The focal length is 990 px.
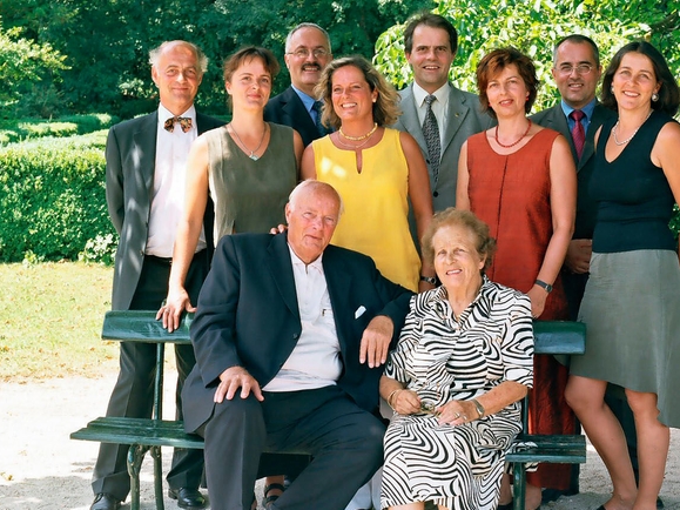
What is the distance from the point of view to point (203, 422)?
13.9 ft

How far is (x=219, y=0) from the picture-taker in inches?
1259

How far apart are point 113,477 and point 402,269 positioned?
71.4 inches

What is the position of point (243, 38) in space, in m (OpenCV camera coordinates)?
(-3.04, -6.84, 31.34)

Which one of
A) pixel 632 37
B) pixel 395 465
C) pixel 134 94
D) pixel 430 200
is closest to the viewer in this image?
pixel 395 465

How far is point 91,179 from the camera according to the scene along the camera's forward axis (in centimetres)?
1382

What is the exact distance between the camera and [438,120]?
5474mm

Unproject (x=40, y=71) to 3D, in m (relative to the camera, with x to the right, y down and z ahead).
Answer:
(-8.48, -5.21, 28.31)

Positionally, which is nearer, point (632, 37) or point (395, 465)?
point (395, 465)

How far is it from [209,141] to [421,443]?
1.80 meters

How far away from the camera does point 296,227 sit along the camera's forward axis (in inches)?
174

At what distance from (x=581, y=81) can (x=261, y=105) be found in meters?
1.73

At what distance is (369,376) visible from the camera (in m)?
4.44

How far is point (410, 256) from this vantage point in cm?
476

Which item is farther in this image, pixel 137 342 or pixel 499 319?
pixel 137 342

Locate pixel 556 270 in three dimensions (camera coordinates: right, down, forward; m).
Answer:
(1.00, 0.07, 4.53)

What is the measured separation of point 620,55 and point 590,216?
907 mm

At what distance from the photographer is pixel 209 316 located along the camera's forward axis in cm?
439

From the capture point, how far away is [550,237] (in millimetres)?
4694

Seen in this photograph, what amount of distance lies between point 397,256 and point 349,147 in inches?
22.7

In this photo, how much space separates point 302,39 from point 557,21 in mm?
3205

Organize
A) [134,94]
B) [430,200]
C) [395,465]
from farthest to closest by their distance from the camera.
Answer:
[134,94] → [430,200] → [395,465]

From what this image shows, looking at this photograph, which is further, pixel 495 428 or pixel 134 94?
pixel 134 94
